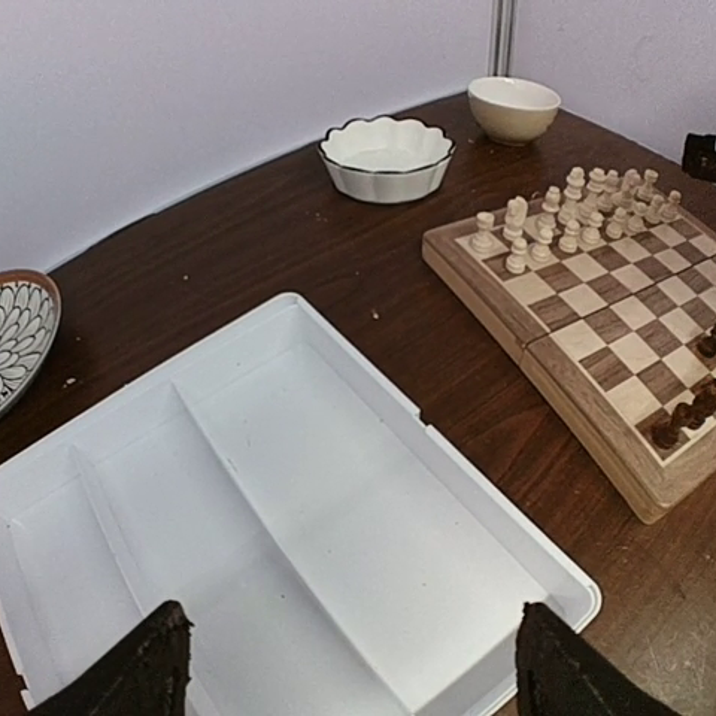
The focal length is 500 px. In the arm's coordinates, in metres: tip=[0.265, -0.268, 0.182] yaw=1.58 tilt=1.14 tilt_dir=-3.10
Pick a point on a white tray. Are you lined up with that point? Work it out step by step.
White tray: pixel (261, 484)
Going straight down, the gripper lands at: (371, 693)
Error right in the picture ≈ -0.066 m
Error up in the picture ≈ 0.123 m
Picture right, in the arm's axes = (cos(yaw), sin(yaw)) = (cos(1.58), sin(1.58)) = (-0.009, 1.000)
Picture up, in the arm's axes = (-sin(yaw), cos(yaw)) = (-1.000, -0.009)
Move = error right * picture right + error up * picture up = -0.066 * (-0.009, 1.000) + 0.123 * (-1.000, -0.009) = (-0.122, -0.067) m
New position = tip + move = (0.265, -0.268) + (-0.122, -0.067) = (0.143, -0.335) m
Length of the move = sqrt((-0.122)^2 + (-0.067)^2) = 0.139 m
Lined up (within 0.02 m)? 0.139 >= 0.02, so no
